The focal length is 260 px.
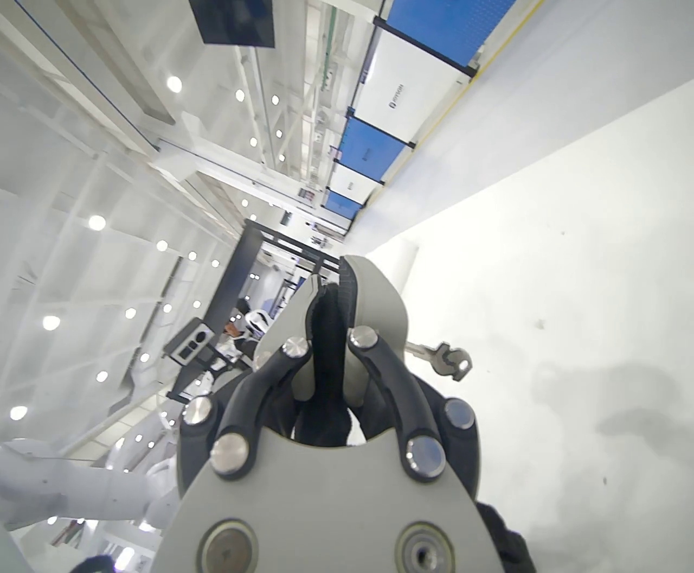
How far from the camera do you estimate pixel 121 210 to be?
3542 millimetres

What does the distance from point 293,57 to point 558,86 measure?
4741 millimetres

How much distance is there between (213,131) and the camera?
14.353 feet

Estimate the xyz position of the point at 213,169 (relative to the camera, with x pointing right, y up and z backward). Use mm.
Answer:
(-1822, 1650, -3834)

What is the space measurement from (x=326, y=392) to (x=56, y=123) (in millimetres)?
3877

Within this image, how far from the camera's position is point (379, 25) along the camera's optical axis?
93.90 inches

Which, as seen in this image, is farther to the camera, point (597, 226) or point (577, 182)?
point (577, 182)

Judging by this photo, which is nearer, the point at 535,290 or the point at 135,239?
the point at 535,290

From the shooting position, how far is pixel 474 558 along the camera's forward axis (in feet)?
0.140

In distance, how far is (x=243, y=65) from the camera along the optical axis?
3738mm

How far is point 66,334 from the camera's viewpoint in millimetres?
3352

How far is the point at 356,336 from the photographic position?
0.088m

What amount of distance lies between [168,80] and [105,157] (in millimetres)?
1277

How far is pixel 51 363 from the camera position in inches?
127.97

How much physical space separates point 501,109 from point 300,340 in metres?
2.406

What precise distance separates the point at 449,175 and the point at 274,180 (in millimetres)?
2951

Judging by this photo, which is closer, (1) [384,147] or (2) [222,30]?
(2) [222,30]

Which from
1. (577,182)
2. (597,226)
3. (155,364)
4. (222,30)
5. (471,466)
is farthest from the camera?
(155,364)

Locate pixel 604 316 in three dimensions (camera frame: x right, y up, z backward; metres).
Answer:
(0.171, -0.023, -0.153)

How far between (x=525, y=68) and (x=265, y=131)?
463.7cm

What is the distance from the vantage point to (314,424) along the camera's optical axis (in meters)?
0.094

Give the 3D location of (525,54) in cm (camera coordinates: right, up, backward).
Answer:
(136.4, 161.5, -167.4)

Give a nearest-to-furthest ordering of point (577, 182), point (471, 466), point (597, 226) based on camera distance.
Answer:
1. point (471, 466)
2. point (597, 226)
3. point (577, 182)
